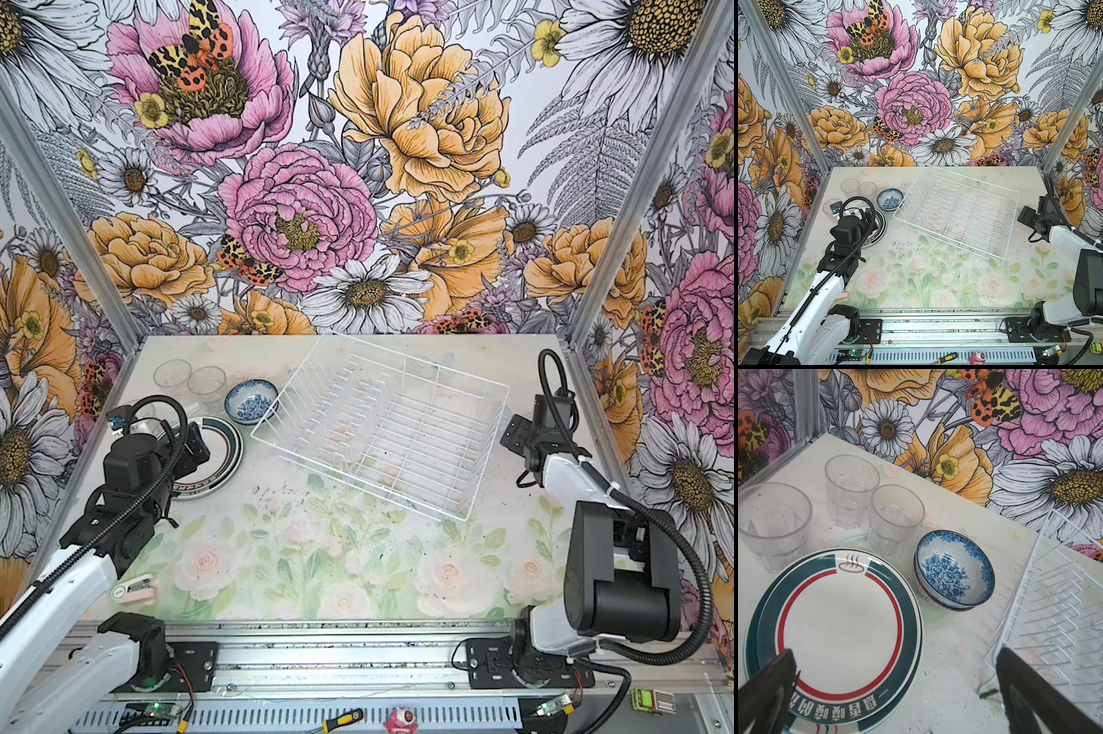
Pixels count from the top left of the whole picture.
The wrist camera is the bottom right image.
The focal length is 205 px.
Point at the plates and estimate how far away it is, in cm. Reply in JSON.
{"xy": [839, 631], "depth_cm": 24.5}
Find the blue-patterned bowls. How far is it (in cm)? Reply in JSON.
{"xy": [955, 570], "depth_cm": 33.7}
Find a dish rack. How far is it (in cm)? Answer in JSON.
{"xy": [1086, 637], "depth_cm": 38.3}
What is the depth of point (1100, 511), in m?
0.476
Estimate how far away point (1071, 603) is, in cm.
42.5
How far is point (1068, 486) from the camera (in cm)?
46.0
